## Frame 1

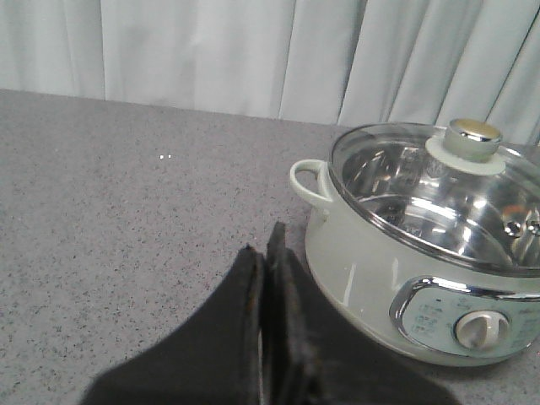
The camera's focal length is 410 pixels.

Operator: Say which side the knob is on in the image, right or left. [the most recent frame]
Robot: right
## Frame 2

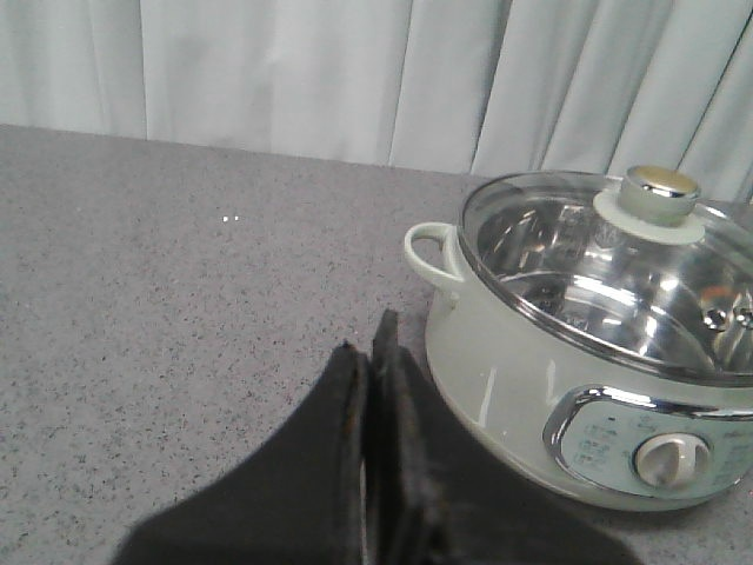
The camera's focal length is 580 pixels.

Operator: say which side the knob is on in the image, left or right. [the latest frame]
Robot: right
